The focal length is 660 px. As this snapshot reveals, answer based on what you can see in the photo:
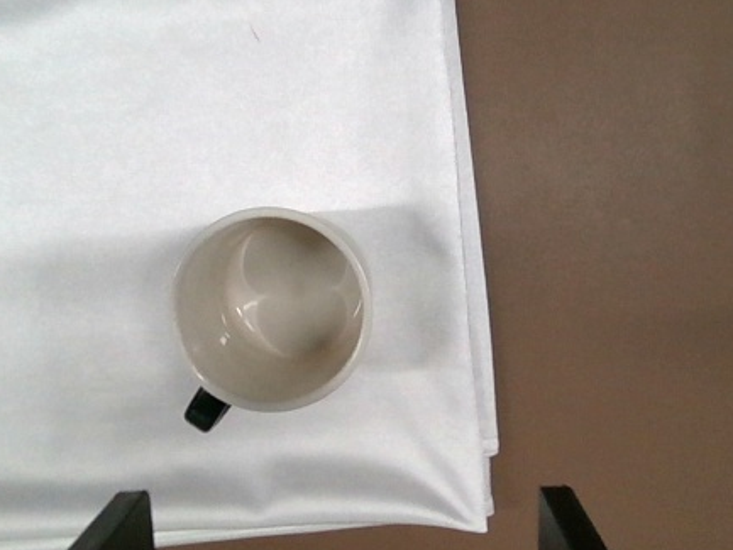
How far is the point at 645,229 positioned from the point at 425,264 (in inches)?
5.09

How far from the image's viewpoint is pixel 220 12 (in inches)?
14.54

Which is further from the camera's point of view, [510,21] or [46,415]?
[46,415]

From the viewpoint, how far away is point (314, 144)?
1.230 feet

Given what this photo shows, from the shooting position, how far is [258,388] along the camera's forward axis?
33.2cm

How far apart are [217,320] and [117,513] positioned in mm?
237

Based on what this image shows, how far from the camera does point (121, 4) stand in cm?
37.2

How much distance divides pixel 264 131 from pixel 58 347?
178 millimetres

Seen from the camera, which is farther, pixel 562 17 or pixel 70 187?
pixel 70 187

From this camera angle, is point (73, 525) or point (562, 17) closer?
point (562, 17)

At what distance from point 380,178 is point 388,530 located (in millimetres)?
211

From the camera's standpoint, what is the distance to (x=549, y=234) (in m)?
0.38

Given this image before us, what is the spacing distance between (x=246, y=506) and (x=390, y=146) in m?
0.23

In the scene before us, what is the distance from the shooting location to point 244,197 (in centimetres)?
38.1

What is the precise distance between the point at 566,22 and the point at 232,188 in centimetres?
21.2

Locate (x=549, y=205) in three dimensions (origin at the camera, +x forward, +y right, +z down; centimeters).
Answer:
(37.4, 10.6, -4.0)

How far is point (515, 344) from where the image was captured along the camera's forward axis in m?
0.38

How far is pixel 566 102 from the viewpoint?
1.206 feet

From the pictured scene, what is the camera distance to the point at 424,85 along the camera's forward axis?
36.6cm

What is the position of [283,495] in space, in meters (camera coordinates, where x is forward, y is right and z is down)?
(0.390, -0.049, 0.129)

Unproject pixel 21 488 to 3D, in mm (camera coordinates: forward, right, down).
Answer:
(401, -207, 128)
